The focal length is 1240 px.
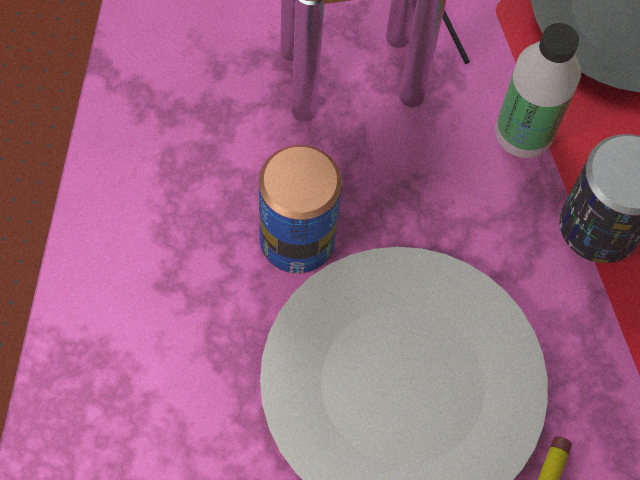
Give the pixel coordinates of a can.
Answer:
(298, 208)

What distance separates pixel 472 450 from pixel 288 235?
0.761 ft

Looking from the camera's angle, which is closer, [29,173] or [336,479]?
[336,479]

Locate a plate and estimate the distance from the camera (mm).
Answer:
(403, 372), 1048 mm

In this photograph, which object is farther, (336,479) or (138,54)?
(138,54)

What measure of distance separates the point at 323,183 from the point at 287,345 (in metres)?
0.149

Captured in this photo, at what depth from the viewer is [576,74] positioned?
1.038 metres

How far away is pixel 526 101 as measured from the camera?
1.056m

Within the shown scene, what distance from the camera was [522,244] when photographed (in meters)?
1.104

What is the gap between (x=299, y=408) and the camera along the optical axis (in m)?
1.025

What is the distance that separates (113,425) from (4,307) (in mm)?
741

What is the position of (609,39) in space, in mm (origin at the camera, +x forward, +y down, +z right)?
(1188, -191, 276)

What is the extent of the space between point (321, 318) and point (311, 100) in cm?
19.9

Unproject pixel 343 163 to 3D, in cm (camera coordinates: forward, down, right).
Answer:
(113.0, -6.9, 2.1)

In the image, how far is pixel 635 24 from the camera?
3.925ft

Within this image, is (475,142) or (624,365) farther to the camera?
(475,142)

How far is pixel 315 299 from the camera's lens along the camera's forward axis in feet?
3.482

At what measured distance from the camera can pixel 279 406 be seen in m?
1.022

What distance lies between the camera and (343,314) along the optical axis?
106.4 centimetres
